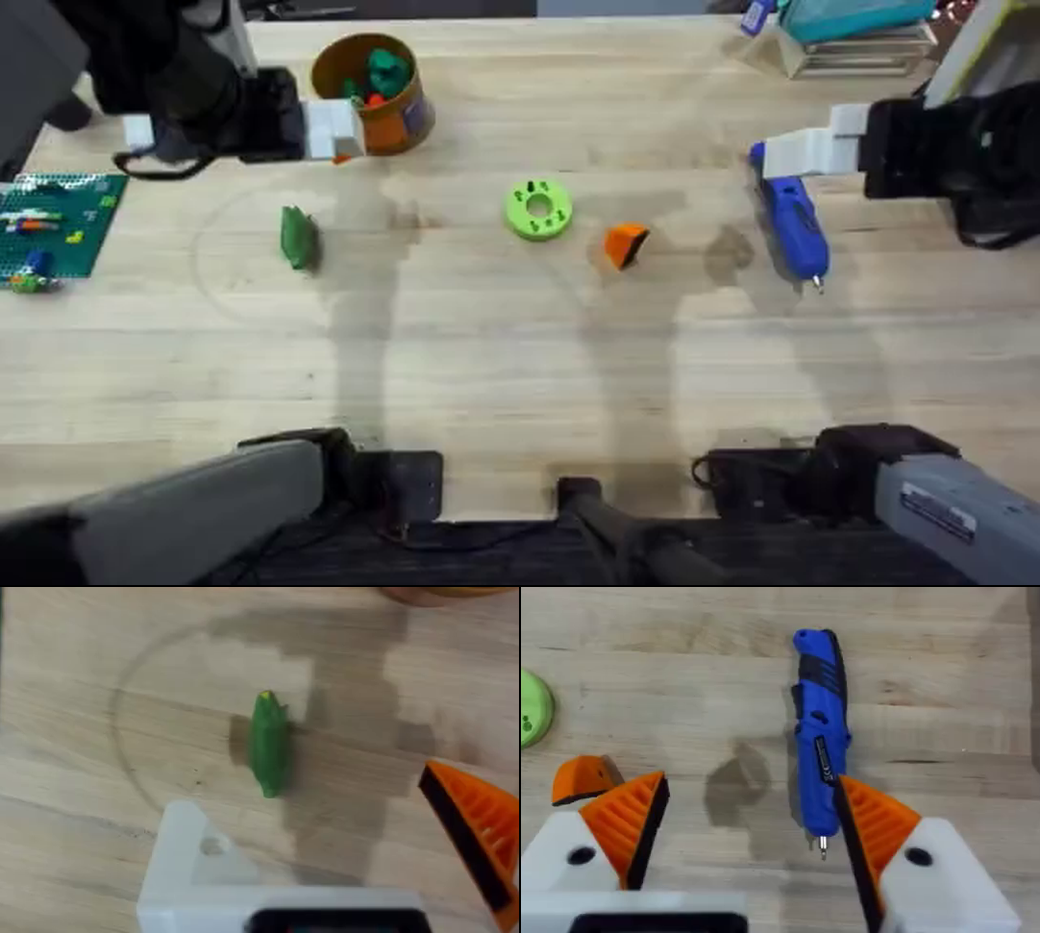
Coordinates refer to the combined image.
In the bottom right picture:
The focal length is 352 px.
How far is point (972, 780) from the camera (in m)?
0.371
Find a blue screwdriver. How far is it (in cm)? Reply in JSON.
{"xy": [818, 731], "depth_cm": 33.5}
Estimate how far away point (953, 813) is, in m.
0.371
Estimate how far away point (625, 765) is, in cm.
38.3
